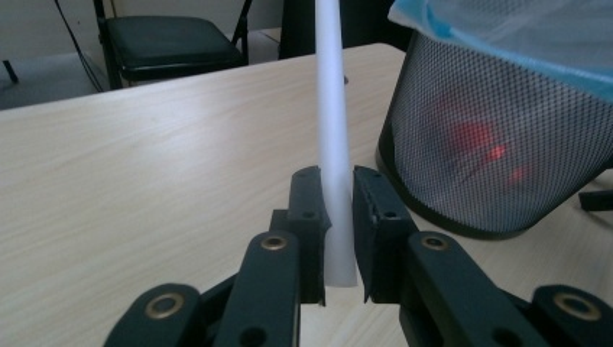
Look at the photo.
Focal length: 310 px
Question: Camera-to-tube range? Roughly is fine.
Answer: It's roughly 4 inches from the lens.

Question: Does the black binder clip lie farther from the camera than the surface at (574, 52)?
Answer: This photo doesn't show any black binder clip.

